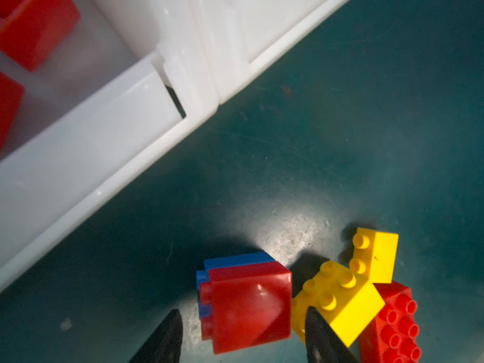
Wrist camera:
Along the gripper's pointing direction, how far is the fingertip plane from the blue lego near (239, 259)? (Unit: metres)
Roughly 0.024 metres.
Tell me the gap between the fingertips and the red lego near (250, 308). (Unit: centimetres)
Roughly 0.4 centimetres.
